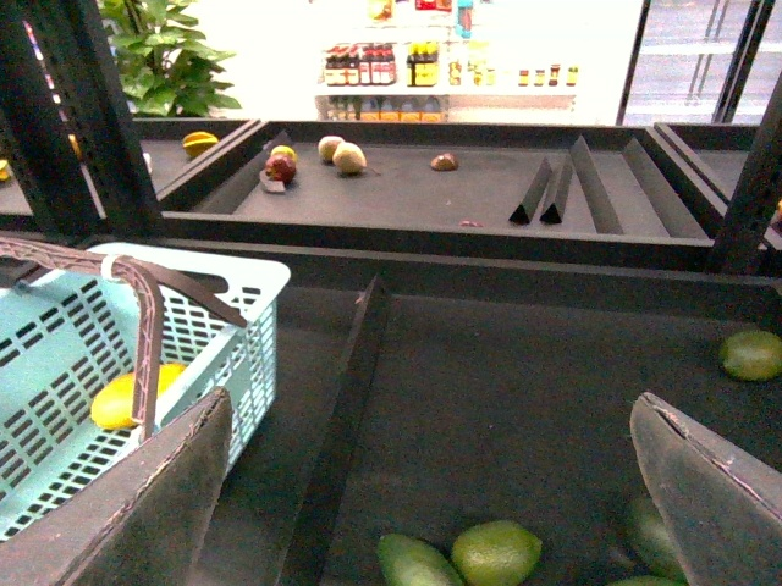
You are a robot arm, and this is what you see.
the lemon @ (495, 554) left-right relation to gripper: right
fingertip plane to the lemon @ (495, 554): 7.1 in
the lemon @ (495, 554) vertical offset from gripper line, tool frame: down: 13.3 in
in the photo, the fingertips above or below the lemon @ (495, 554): above
